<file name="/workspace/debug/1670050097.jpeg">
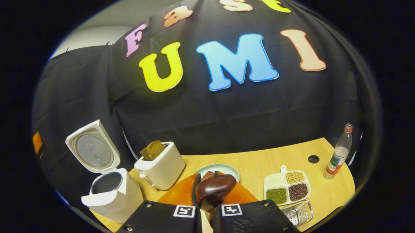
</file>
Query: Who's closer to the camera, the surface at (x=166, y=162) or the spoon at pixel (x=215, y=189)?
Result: The spoon at pixel (x=215, y=189)
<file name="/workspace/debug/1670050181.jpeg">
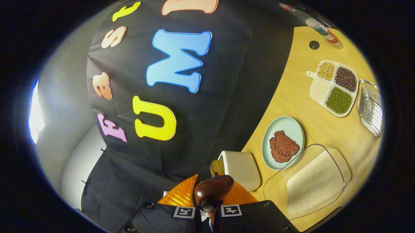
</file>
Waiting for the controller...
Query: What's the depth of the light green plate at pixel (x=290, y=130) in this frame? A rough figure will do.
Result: 35 centimeters
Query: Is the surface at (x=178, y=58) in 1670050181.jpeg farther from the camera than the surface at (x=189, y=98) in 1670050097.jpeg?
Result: No
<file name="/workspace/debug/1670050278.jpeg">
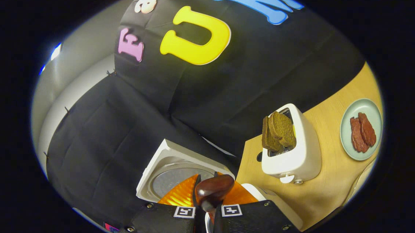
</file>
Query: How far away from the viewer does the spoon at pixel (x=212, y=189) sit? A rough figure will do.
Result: 8 centimeters
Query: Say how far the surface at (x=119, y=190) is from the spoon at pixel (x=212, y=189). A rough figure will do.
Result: 92 centimeters
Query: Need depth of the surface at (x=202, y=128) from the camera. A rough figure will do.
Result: 74 centimeters
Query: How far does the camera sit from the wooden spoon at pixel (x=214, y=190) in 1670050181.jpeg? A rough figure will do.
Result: 8 centimeters
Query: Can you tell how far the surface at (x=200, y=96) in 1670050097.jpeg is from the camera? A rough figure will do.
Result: 60 centimeters
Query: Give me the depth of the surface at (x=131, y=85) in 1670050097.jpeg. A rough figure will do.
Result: 68 centimeters
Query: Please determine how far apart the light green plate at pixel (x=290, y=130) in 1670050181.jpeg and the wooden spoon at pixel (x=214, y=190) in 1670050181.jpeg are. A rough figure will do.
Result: 40 centimeters
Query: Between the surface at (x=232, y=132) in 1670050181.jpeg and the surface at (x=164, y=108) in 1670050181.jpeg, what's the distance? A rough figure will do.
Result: 42 centimeters
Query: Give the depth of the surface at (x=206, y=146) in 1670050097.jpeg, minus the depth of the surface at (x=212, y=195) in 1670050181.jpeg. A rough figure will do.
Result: 60 centimeters
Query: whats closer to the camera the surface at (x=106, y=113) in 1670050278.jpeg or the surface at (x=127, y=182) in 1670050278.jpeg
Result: The surface at (x=127, y=182) in 1670050278.jpeg
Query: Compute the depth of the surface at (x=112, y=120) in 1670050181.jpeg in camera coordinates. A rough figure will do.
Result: 70 centimeters
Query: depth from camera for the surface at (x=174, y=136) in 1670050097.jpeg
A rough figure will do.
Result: 71 centimeters
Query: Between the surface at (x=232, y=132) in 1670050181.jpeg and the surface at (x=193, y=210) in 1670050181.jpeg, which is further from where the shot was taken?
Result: The surface at (x=232, y=132) in 1670050181.jpeg
